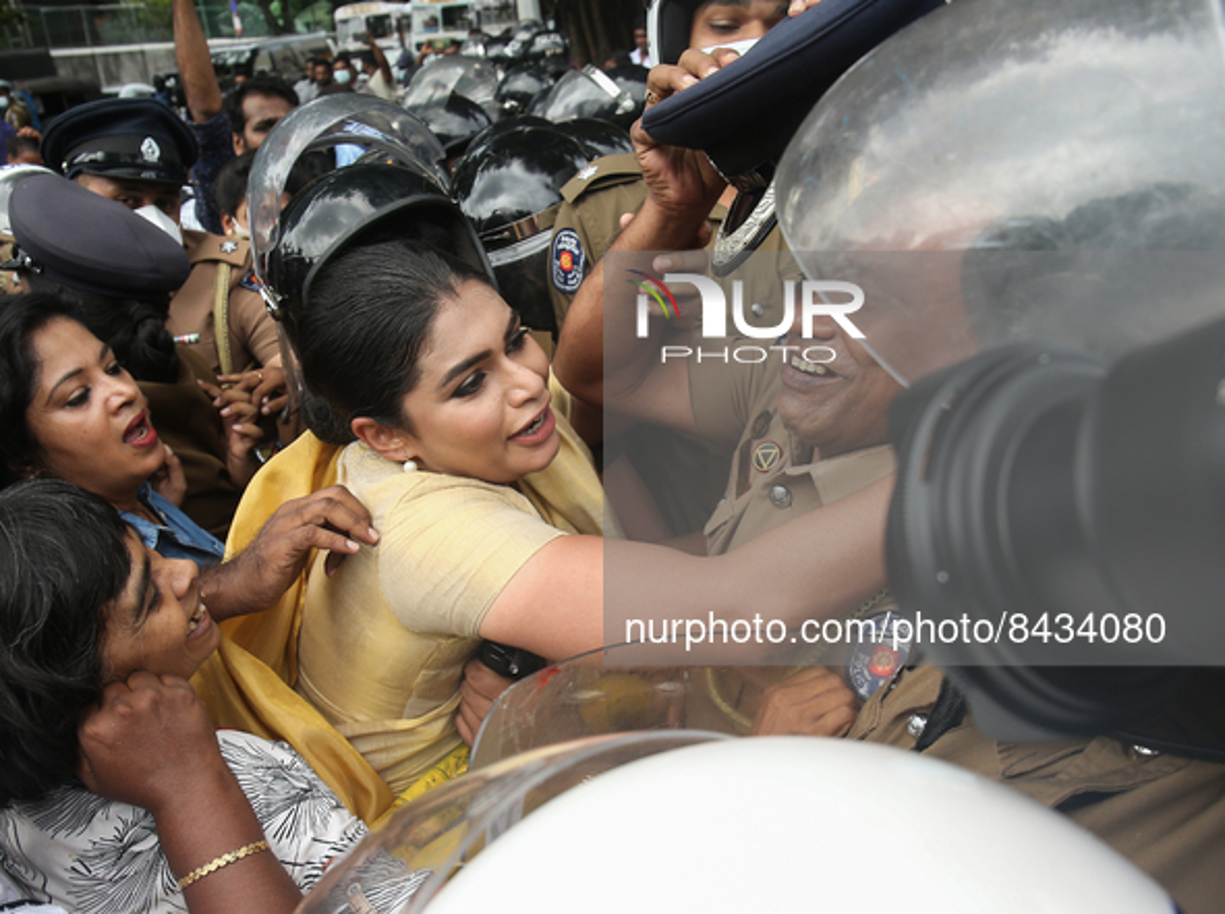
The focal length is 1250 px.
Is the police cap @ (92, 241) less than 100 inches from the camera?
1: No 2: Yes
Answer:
2
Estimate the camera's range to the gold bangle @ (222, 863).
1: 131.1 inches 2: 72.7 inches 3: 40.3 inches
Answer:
3
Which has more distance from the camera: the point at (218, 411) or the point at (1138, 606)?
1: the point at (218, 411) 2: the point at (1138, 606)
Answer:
1
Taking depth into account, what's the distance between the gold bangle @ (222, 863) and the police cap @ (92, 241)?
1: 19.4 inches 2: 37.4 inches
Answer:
2
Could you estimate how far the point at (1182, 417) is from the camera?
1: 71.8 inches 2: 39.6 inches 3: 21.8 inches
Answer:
3
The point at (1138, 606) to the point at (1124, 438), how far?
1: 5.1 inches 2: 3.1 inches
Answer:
2
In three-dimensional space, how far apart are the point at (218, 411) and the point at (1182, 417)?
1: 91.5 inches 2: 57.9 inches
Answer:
2
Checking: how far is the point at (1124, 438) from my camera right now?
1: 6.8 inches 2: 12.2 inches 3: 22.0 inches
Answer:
3
